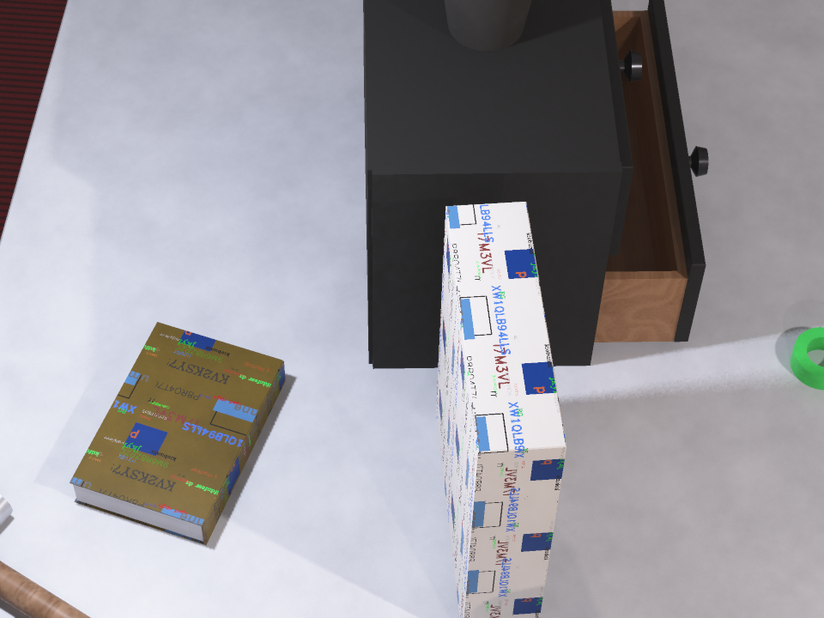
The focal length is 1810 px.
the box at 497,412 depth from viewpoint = 4.0 ft
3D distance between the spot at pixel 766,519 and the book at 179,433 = 1.6 ft
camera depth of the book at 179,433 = 4.9 ft
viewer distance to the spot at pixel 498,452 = 4.0 ft
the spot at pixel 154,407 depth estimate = 5.0 ft
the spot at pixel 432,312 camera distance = 5.0 ft
